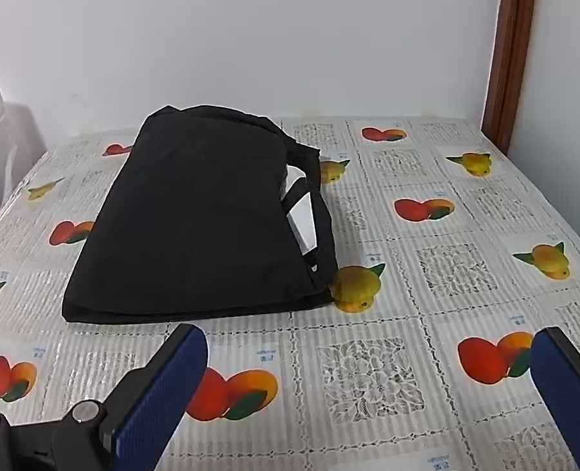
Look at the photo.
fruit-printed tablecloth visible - yes
